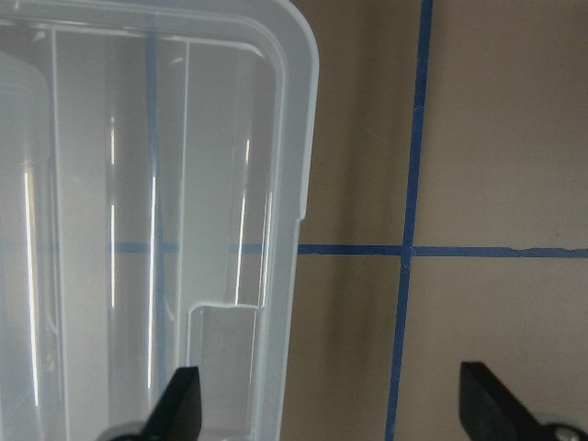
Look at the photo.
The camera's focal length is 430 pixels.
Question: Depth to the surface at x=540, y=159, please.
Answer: Around 16.2 inches.

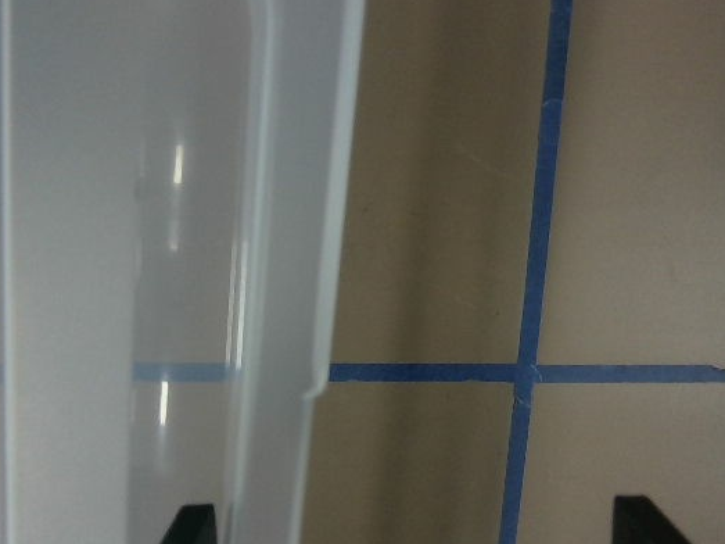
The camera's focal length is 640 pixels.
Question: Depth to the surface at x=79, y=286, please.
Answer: Around 12.1 inches.

